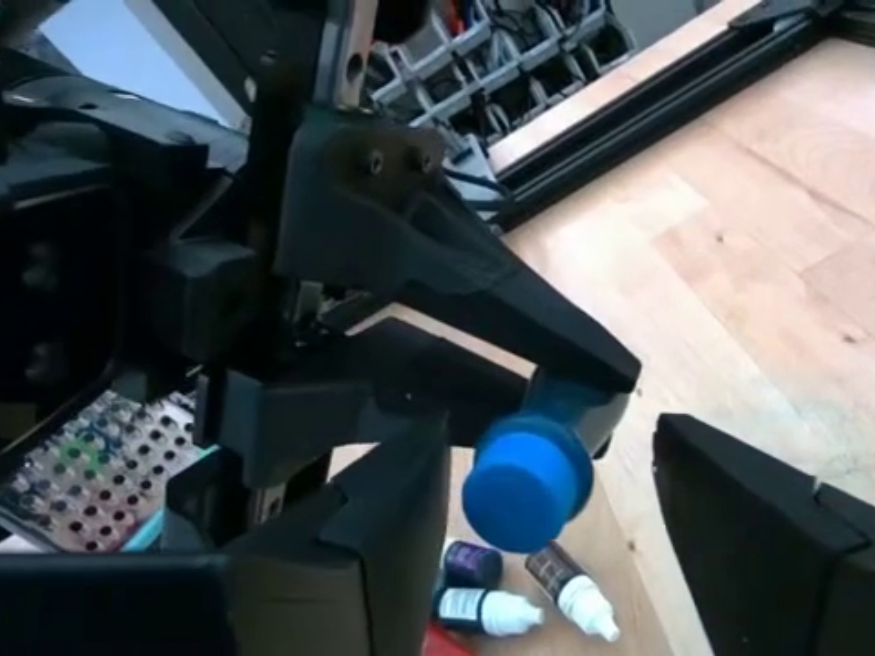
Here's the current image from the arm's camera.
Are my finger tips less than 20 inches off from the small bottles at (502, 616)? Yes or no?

yes

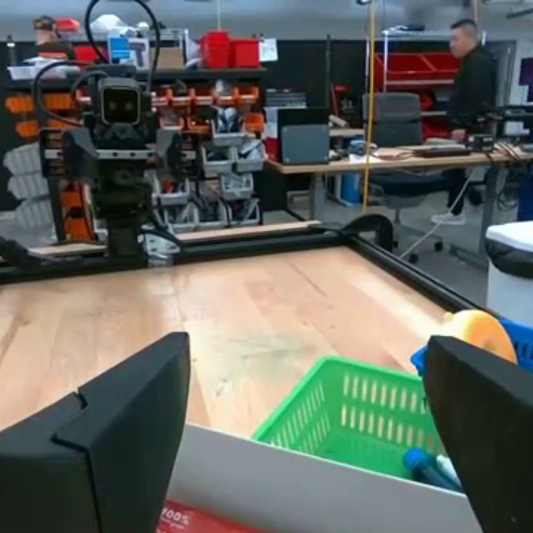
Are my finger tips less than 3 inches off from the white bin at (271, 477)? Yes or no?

no

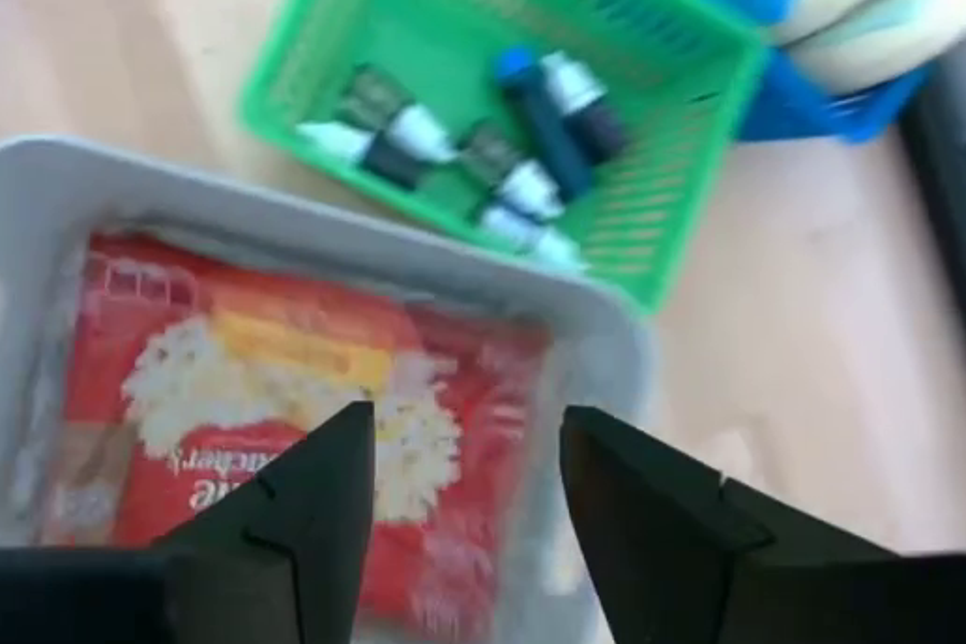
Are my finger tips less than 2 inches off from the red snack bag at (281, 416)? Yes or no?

no

